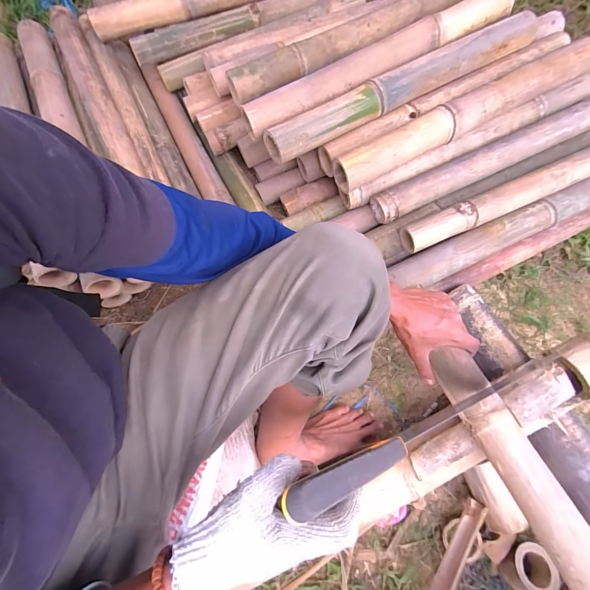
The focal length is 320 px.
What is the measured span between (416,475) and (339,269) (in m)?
0.379

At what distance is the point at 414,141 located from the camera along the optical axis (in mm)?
580

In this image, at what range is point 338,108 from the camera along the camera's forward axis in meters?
0.576

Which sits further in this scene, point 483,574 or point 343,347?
point 483,574

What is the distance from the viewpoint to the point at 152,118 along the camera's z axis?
0.846 meters

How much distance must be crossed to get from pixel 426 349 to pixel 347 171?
0.336 metres

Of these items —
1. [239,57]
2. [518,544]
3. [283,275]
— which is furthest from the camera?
[239,57]

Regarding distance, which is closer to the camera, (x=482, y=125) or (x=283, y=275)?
(x=283, y=275)

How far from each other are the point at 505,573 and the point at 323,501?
1.685ft

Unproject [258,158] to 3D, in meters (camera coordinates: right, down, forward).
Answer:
(-0.087, -0.335, 0.783)

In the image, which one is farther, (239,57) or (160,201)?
(239,57)

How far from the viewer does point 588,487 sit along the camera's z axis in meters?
0.499

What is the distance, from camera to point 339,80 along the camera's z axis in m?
0.602

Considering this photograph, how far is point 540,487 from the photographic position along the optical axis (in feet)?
1.292

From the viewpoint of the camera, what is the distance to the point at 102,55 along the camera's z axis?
875 millimetres

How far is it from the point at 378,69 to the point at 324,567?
0.910 m

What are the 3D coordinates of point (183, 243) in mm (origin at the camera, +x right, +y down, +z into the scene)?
(-96, -45, 281)

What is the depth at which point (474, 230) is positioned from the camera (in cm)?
63.7

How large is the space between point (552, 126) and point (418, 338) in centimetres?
54.9

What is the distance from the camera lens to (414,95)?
2.038ft

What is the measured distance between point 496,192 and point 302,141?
39.0 centimetres

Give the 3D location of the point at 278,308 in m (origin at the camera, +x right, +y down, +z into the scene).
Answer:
(-0.015, 0.012, 0.300)

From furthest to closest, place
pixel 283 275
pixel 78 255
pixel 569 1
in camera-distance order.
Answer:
pixel 569 1, pixel 283 275, pixel 78 255
